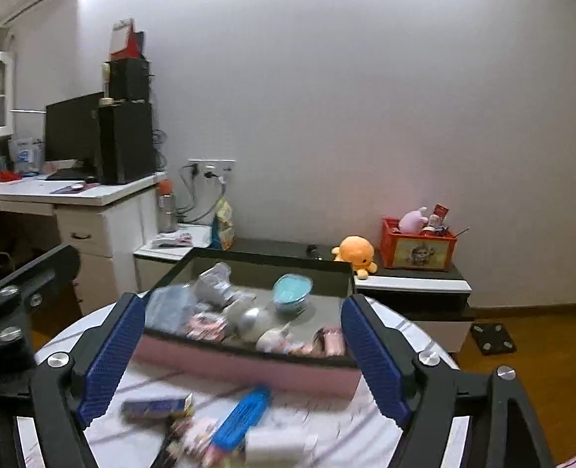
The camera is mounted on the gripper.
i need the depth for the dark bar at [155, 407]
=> 23.6 cm from the camera.
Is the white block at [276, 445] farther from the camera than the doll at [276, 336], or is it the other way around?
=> It would be the doll.
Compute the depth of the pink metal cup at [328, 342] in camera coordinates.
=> About 32.9 cm from the camera.
